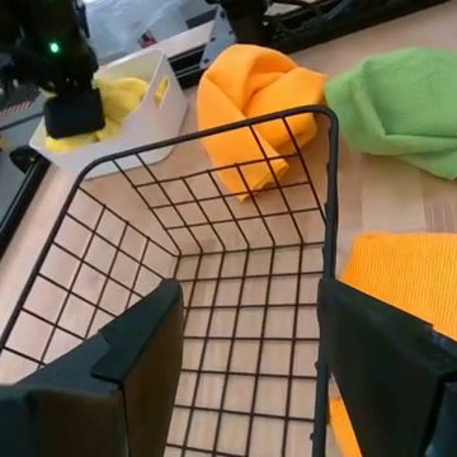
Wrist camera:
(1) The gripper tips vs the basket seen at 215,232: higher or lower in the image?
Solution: Lower
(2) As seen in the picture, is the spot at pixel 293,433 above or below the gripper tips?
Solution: Below
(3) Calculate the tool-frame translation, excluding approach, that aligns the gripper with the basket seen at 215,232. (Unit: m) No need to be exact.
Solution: Left: 0.01 m and down: 0.08 m
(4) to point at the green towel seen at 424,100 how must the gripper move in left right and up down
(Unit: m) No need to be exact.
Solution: Right: 0.15 m and up: 0.04 m
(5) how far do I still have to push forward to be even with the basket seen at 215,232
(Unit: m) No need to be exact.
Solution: 0.28 m
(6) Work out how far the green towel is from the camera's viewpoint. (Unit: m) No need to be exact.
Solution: 0.32 m
